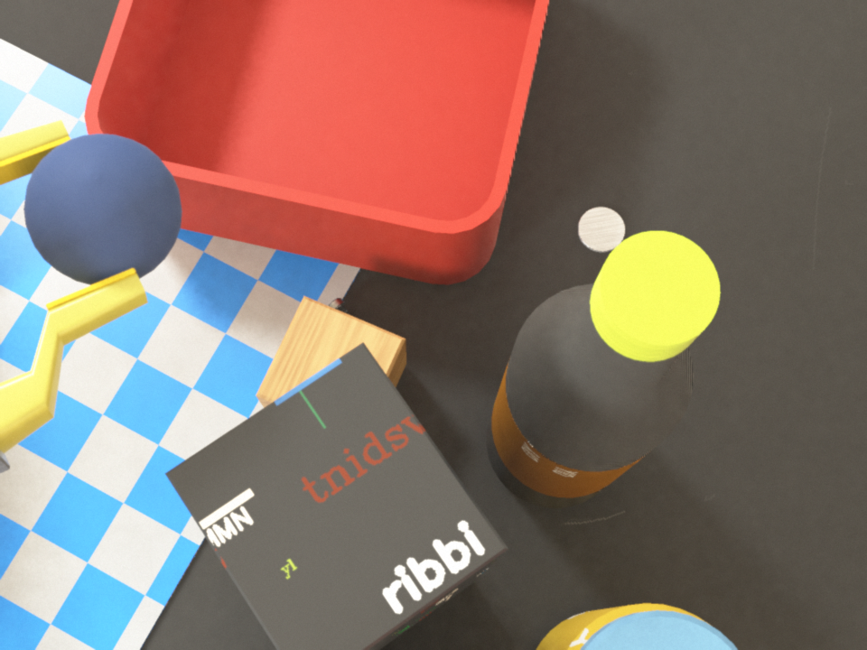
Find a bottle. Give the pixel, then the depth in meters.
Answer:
(601, 372), 0.322 meters

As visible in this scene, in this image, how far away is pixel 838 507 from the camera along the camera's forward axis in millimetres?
503

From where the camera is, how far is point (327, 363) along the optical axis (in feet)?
1.533

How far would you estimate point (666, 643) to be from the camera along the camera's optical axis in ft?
1.204

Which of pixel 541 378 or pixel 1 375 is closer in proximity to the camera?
pixel 541 378

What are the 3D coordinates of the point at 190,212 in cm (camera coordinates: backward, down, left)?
(-50.4, -4.9, 10.7)

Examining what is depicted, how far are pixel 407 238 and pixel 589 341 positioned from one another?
0.173 metres

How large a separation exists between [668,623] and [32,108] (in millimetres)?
377

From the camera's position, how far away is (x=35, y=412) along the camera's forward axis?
0.275 metres

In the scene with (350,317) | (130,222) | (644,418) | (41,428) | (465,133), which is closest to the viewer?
(130,222)

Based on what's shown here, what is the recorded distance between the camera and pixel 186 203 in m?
0.494

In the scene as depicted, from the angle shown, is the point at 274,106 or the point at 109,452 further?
the point at 274,106

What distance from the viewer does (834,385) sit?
51.8 cm

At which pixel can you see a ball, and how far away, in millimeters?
[102,208], 281 millimeters

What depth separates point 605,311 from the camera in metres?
0.286

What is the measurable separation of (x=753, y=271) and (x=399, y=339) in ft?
0.578

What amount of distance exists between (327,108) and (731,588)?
28.5cm

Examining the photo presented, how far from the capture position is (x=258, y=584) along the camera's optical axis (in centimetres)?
30.4

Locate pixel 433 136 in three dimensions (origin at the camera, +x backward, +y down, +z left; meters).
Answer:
(-0.541, -0.089, 0.000)
